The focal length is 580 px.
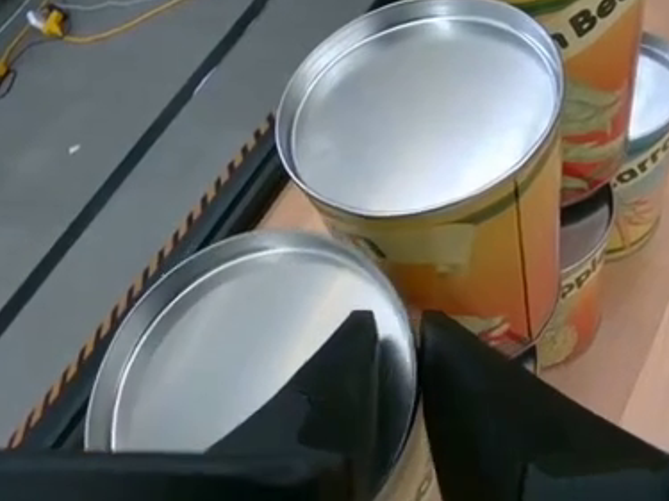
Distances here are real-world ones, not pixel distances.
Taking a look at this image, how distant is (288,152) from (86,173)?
191.7cm

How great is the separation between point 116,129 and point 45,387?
0.881 meters

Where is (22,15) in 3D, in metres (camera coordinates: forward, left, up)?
(2.572, 1.413, 1.066)

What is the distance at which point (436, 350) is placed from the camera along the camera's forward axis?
0.090 m

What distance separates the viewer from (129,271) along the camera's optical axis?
1.592 metres

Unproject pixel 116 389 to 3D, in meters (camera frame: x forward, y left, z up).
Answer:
(0.130, 0.049, -0.031)

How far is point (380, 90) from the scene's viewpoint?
138 mm

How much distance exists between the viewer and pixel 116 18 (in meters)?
2.290

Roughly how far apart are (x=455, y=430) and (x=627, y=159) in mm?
192

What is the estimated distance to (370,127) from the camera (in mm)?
134

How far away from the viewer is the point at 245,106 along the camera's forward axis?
1.779 metres

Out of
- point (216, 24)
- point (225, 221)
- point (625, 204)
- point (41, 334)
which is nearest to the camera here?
point (625, 204)

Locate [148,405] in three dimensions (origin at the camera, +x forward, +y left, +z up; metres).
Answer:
(0.128, 0.041, -0.034)

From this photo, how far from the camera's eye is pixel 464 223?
0.124 m

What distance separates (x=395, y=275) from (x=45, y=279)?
1764 millimetres

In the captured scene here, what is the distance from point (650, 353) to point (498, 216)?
0.195 meters

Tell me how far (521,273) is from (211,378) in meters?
0.083

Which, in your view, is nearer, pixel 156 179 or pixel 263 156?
pixel 263 156

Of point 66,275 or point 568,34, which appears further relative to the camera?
point 66,275

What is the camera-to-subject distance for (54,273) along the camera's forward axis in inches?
66.12

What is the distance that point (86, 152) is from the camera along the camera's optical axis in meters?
1.923

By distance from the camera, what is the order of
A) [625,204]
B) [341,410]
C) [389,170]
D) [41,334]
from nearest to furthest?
[341,410] → [389,170] → [625,204] → [41,334]

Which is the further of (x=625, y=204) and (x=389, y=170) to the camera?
(x=625, y=204)
